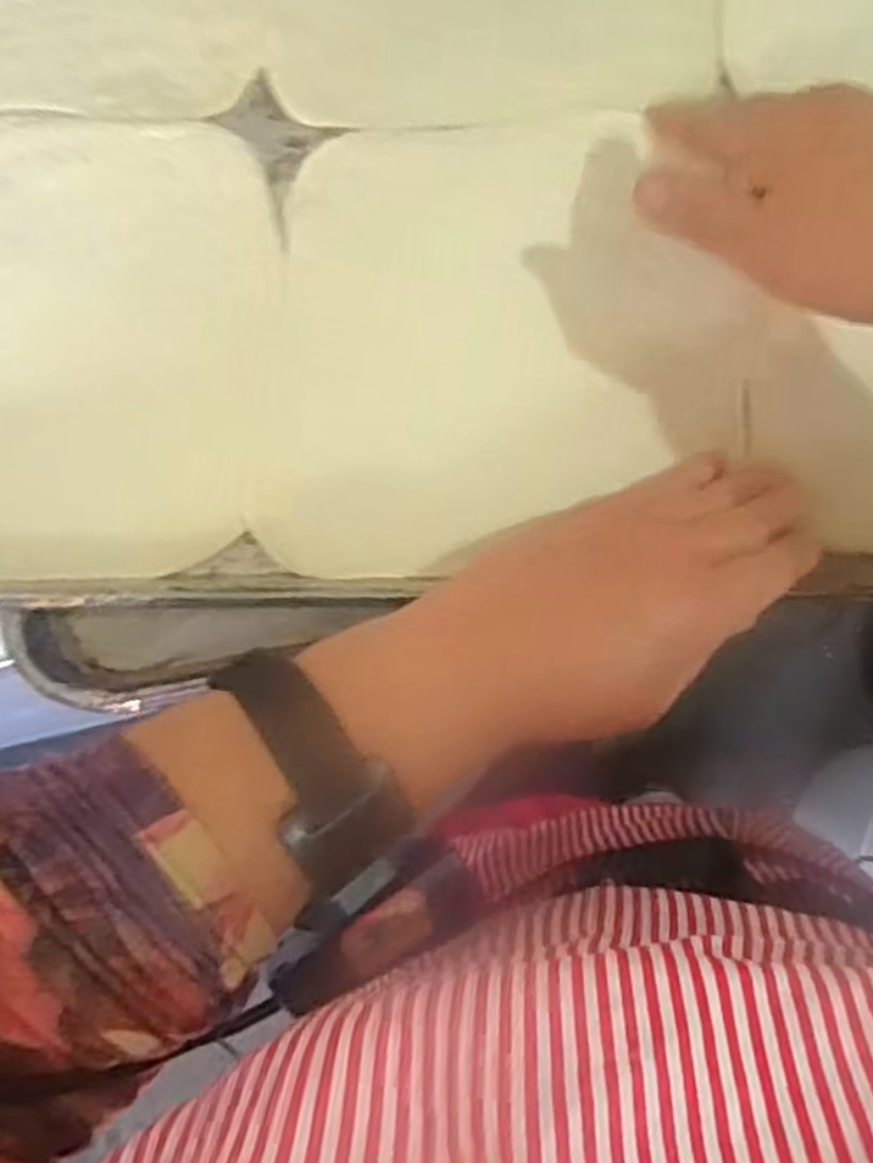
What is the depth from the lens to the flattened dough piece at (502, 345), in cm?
38.7
